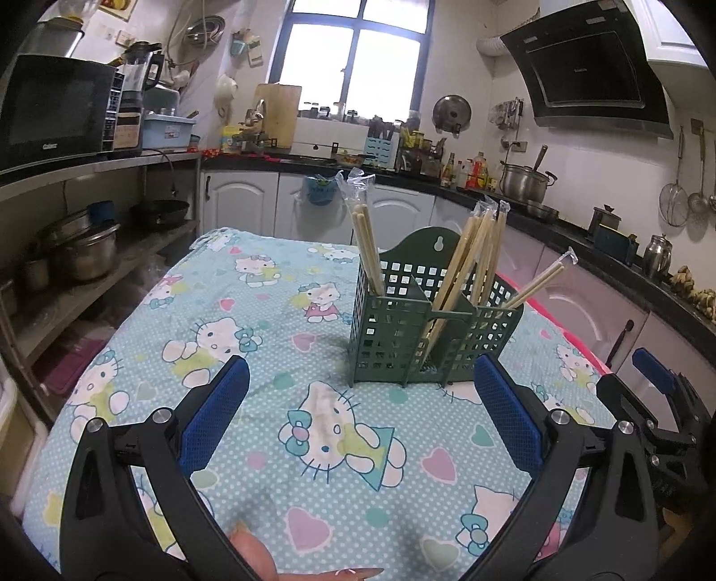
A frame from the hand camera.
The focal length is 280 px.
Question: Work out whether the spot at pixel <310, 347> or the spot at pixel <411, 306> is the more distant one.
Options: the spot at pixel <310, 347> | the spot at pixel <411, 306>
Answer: the spot at pixel <310, 347>

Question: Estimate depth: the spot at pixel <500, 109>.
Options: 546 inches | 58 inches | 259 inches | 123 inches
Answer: 58 inches

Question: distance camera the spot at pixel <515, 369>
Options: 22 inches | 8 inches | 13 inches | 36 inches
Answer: 13 inches

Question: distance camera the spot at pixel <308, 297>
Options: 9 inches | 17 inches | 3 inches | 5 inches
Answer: 17 inches

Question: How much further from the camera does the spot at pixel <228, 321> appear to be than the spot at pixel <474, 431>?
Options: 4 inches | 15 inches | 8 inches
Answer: 4 inches

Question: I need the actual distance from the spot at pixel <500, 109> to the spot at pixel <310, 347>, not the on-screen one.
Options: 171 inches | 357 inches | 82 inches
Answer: 82 inches

